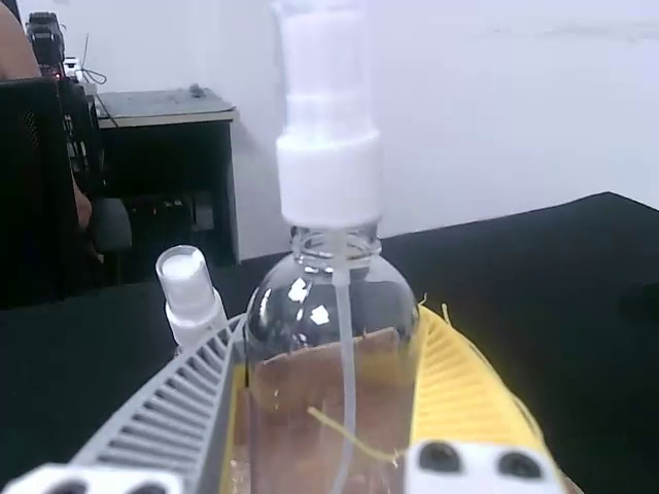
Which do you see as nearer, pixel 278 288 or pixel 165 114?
pixel 278 288

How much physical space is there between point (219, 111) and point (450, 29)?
38.71 inches

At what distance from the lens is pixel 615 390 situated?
1.169 feet

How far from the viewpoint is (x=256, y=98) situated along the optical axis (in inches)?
66.90

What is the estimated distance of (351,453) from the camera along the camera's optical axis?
0.11 metres

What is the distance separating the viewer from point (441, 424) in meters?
0.09

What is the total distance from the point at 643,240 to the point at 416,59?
1.949 feet

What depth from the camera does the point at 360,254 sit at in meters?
0.10

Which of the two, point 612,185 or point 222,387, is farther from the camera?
point 612,185

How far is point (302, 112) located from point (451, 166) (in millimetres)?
932

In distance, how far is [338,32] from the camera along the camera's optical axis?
8.8cm

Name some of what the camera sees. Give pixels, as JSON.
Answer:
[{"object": "clear round bottle", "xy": [310, 310]}]

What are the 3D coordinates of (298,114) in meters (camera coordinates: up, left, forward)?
(0.026, 0.004, 0.095)

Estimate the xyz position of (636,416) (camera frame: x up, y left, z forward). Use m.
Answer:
(-0.124, -0.226, 0.331)

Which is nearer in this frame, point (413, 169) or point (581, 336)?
point (581, 336)

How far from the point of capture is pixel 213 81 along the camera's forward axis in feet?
5.76

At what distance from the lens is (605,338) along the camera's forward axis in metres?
0.42
